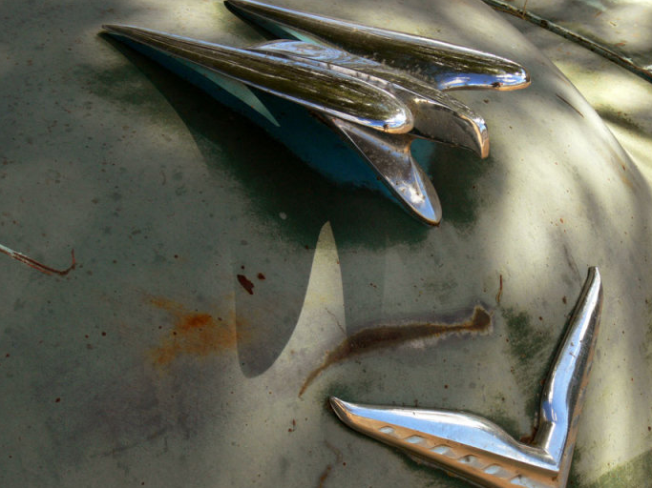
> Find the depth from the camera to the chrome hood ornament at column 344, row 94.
82.9 cm
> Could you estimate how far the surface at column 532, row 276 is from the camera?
93.0 cm
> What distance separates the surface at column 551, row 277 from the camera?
94.3 cm
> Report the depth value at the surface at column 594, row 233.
101.0 cm
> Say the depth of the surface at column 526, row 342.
90.7 cm
